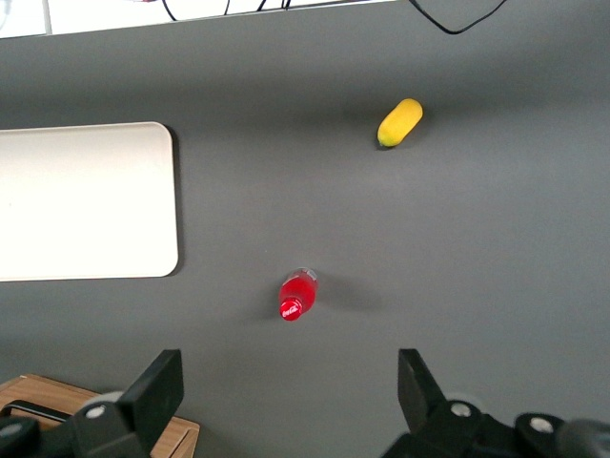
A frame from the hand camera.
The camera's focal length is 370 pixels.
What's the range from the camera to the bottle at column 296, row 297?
approximately 475 millimetres

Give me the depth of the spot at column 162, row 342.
approximately 647 millimetres

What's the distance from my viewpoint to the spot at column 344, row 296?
approximately 632 millimetres

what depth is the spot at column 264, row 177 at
approximately 629 millimetres

